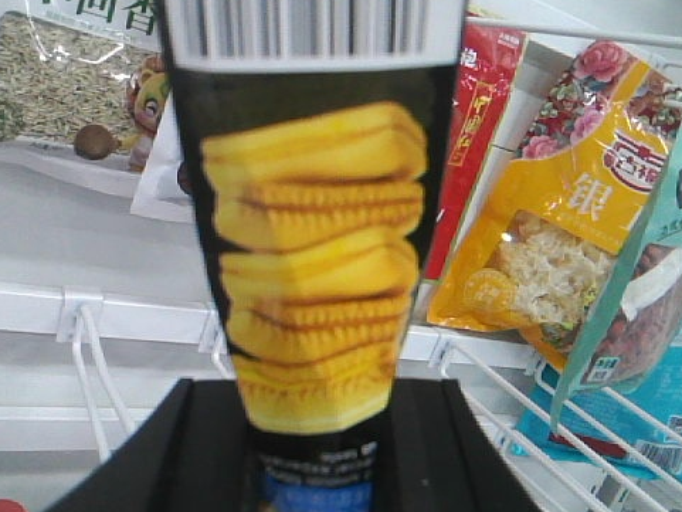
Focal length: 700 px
Query: Distance of pixel [390, 369] from the lens? A rough figure will do.
Result: 9 centimeters
Query: what's the gap in depth from pixel [60, 209] to pixel [597, 24]
A rough figure will do.
Result: 15 centimeters
Query: i need the depth for pixel [495, 9]
A rough figure will do.
Result: 53 centimeters
Query: Distance from pixel [390, 369] to pixel [495, 9]? A rough figure will do.
Result: 49 centimeters
Query: which is nearer, pixel [194, 105] or pixel [557, 302]
Result: pixel [194, 105]
Query: How far away does pixel [393, 433] sit from the point where this was shot? A rough figure will do.
Result: 10 centimeters
Query: Can you estimate how far pixel [60, 209] is from pixel [194, 105]? A rough figure will do.
Result: 43 centimeters
